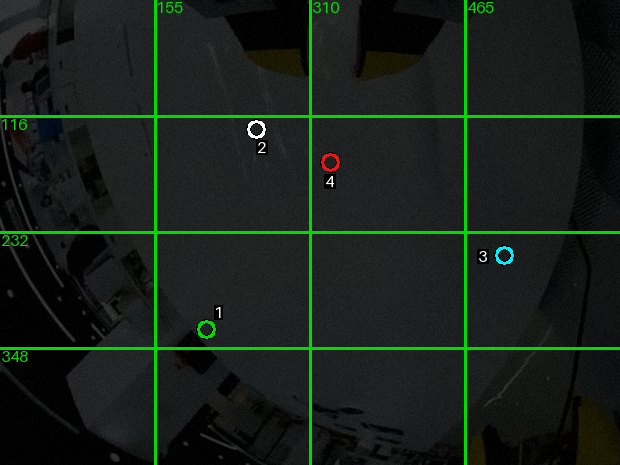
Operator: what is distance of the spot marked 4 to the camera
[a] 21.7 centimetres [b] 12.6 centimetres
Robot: [a] 21.7 centimetres
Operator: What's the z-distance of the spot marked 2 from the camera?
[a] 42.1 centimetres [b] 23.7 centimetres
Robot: [b] 23.7 centimetres
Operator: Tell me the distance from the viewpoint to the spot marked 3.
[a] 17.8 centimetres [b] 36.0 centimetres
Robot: [a] 17.8 centimetres
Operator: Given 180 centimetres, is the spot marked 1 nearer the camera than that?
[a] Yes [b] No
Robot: [a] Yes
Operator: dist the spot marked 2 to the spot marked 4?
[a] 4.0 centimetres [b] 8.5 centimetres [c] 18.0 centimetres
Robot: [b] 8.5 centimetres
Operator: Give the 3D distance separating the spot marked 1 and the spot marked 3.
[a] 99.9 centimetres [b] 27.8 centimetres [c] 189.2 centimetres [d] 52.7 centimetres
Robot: [a] 99.9 centimetres
